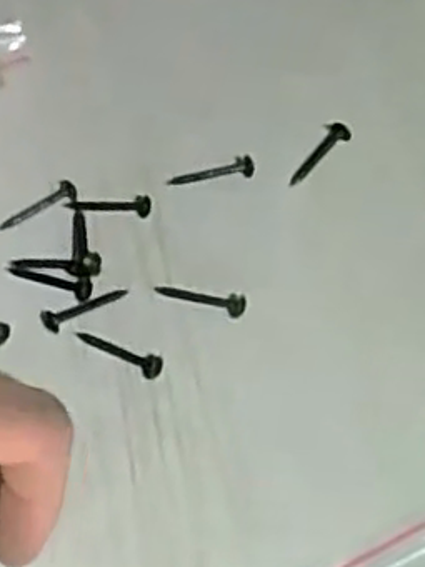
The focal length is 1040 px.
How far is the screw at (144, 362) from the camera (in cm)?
34.0
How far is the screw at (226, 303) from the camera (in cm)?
34.9
